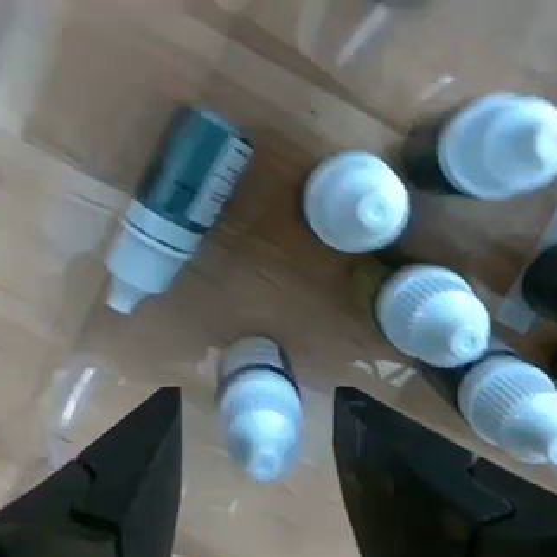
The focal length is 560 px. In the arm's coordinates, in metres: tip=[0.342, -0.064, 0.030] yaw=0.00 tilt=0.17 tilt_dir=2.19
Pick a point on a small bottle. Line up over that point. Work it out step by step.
Small bottle: at (256, 402)
Spot straight below the gripper: (262, 408)
Error right in the picture ≈ -0.002 m
Error up in the picture ≈ 0.003 m
Picture right, in the arm's axes = (cos(yaw), sin(yaw)) = (cos(0.00), sin(0.00)) = (1.000, 0.000)
Picture up, in the arm's axes = (-sin(yaw), cos(yaw)) = (0.000, 1.000)
Move = error right · picture right + error up · picture up = -0.002 · (1.000, 0.000) + 0.003 · (0.000, 1.000) = (-0.002, 0.003) m
Goal = tip + move = (0.342, -0.064) + (-0.002, 0.003) = (0.340, -0.061) m
Length of the move = √((-0.002)² + 0.003²) = 0.004 m
Lined up before moving (within 0.02 m)? 0.004 < 0.02, so yes
